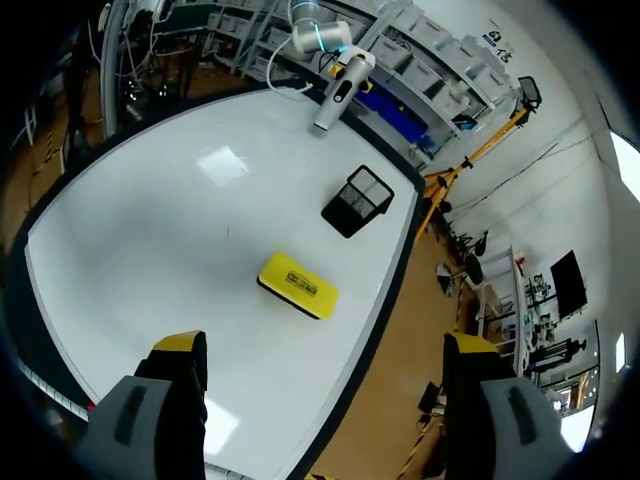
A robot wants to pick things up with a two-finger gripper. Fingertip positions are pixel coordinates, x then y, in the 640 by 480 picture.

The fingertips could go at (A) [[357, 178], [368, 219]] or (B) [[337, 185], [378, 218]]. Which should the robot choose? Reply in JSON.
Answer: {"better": "B", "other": "finger_hits_object"}

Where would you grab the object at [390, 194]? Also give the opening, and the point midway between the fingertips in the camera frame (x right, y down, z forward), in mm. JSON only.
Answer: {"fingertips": [[343, 179], [381, 216]], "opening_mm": 90, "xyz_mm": [63, -80, 348]}

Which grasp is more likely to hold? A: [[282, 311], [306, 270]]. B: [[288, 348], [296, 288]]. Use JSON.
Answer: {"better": "A", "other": "finger_hits_object"}

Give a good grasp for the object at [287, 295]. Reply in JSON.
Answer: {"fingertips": [[275, 313], [309, 266]]}

